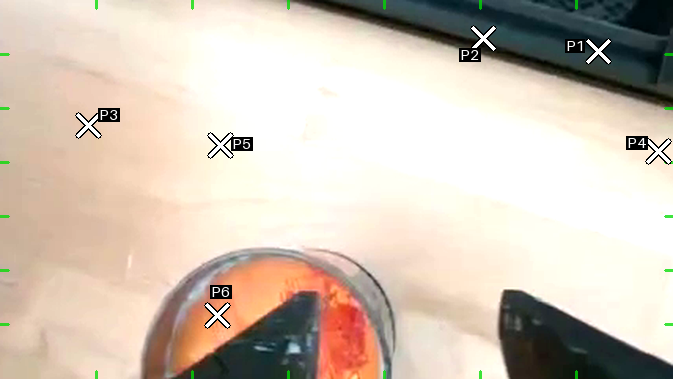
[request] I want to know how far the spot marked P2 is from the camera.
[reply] roughly 232 millimetres
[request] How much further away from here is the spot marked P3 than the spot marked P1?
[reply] roughly 40 millimetres
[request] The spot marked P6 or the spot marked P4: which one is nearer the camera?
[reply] the spot marked P6
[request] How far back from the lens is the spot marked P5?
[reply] roughly 251 millimetres
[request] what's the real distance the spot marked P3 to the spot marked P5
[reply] roughly 70 millimetres
